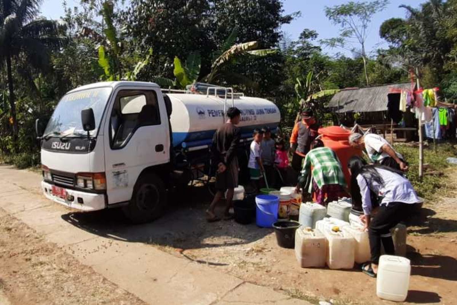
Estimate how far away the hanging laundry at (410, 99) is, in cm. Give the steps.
Edge pixels: (410, 91), (410, 106)
Physical size ~ 35.6 cm
Size in pixels = 106 - 91 = 15 px
Focal length ~ 350 px
Distance from the camera = focal length * physical size / size in pixels = 350 * 35.6 / 15 = 830.7 cm
